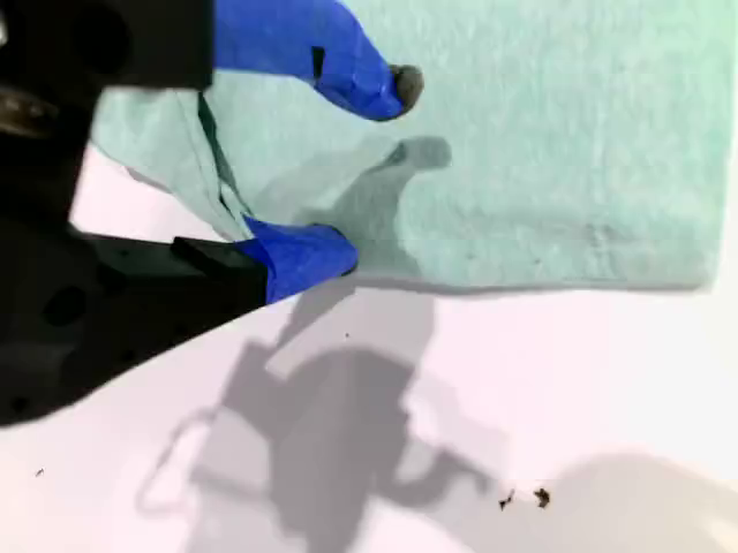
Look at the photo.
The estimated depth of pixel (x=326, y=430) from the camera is 13 cm.
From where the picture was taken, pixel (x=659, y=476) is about 10 cm away.
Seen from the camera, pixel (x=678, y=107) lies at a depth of 11 cm.
